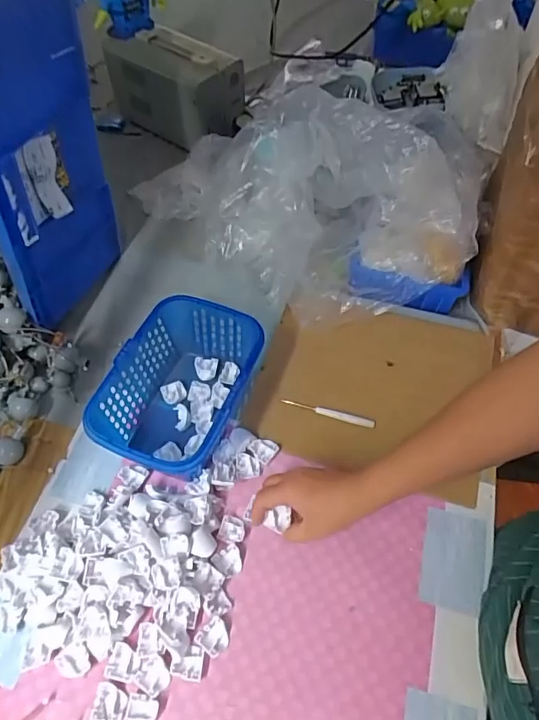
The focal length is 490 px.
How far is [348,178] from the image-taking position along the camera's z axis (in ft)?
2.317

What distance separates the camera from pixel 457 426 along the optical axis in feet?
1.407

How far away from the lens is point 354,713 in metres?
0.497

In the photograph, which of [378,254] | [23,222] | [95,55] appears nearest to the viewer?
[23,222]

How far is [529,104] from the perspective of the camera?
661mm

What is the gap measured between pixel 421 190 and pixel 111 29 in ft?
2.151

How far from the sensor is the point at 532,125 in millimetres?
641

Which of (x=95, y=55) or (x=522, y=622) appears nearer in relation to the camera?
(x=522, y=622)

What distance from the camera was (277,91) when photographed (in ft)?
3.100

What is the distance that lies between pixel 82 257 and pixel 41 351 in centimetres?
15.1

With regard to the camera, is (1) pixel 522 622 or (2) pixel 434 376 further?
(2) pixel 434 376

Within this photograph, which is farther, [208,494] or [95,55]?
[95,55]

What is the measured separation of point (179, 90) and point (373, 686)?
0.908 meters

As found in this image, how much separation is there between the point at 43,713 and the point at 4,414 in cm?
33.8

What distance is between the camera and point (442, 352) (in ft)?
2.435

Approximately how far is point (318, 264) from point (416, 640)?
516 millimetres

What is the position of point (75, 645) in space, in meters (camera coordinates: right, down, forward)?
(-0.206, 0.302, 0.523)

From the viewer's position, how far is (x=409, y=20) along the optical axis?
104.1 cm

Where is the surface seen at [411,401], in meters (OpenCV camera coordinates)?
(0.212, 0.062, 0.740)

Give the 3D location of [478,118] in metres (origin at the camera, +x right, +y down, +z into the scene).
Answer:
(0.330, -0.381, 0.780)

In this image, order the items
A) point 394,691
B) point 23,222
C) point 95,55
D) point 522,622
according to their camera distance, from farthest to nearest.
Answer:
point 95,55
point 23,222
point 394,691
point 522,622

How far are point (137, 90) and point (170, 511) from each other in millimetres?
769

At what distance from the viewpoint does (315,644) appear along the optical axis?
1.735ft
